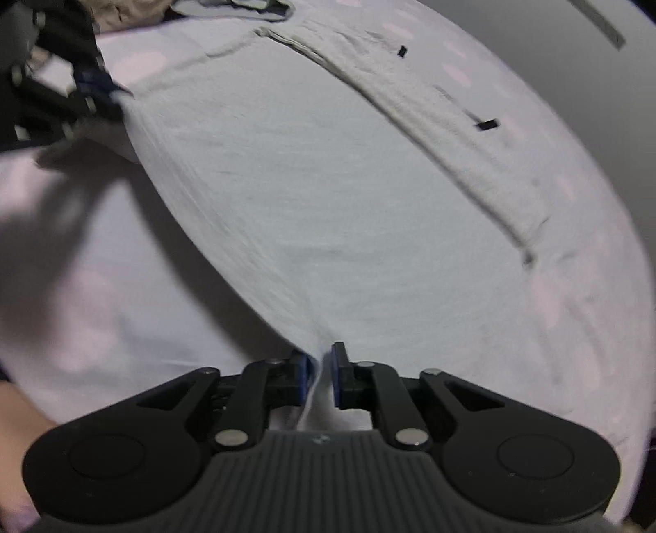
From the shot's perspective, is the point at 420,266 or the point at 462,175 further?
the point at 462,175

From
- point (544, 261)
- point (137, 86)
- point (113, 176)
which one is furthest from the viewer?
point (544, 261)

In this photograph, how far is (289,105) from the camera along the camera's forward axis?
25.2cm

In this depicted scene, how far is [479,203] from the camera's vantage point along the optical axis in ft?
0.935

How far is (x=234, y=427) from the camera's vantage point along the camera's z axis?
0.060 metres

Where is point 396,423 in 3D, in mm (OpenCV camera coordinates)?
(15, 32, 62)

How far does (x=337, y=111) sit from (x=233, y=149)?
11.8 centimetres

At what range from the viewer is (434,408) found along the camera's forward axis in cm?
7.3

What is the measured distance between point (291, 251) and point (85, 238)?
14.5cm

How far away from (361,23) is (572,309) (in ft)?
1.840

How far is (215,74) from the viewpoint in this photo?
24.5 centimetres

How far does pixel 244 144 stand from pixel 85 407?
21.8 centimetres

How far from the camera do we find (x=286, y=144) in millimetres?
232

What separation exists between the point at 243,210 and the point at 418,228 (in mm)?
137

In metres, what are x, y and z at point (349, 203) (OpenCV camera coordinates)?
(0.016, -0.059, 0.227)

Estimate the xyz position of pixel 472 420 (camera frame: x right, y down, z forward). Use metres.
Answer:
(0.033, 0.032, 0.060)

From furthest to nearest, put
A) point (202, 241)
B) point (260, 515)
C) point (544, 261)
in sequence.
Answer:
point (544, 261)
point (202, 241)
point (260, 515)

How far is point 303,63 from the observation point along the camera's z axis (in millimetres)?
291

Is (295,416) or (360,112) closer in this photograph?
(295,416)

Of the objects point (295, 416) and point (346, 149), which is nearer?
point (295, 416)

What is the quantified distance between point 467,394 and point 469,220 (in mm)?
230

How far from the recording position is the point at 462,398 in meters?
0.078

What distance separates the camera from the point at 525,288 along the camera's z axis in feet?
0.862
